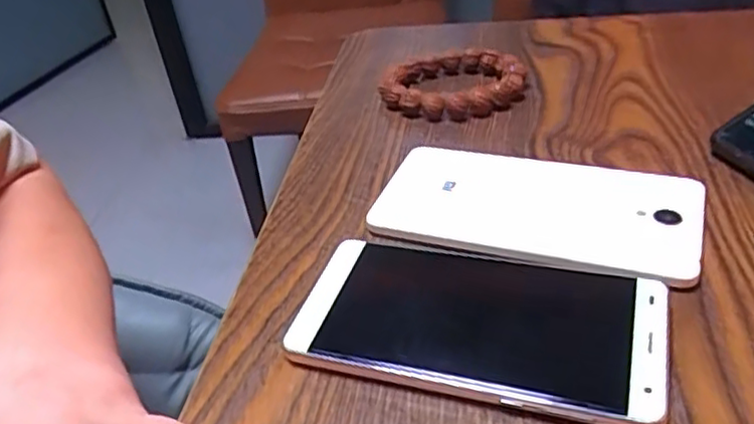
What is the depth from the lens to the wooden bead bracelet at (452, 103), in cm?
42.9
